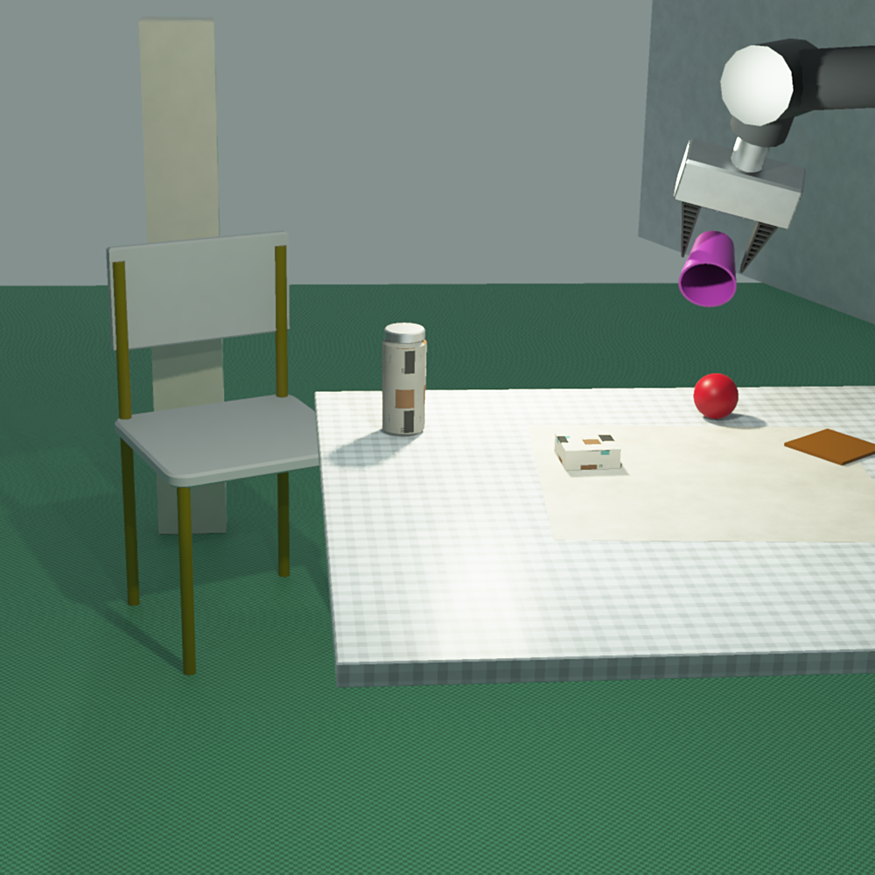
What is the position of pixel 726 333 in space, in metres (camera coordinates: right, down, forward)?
(1.060, -0.380, 6.196)

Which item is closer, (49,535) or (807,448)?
(807,448)

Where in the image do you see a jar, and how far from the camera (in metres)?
(403, 380), 2.359 metres

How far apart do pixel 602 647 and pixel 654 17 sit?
5.95 meters

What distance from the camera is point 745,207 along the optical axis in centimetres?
209.9

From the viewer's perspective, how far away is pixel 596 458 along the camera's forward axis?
89.70 inches

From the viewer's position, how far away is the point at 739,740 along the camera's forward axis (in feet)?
11.19

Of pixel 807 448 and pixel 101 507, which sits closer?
pixel 807 448

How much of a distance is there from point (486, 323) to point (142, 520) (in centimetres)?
216.5

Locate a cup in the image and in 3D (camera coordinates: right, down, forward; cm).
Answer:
(710, 270), at (36.1, -22.1, 223.8)

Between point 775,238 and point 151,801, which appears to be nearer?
point 151,801

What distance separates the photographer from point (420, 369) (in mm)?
2365

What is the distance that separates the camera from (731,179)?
207.5 cm

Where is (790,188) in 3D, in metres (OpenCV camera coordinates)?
(0.431, -0.304, 2.066)

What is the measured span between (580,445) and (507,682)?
58.7 centimetres

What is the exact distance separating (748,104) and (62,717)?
208.7 cm

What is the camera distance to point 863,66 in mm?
1928

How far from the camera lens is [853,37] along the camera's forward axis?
6.24 meters

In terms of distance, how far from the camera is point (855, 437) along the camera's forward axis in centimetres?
241.0
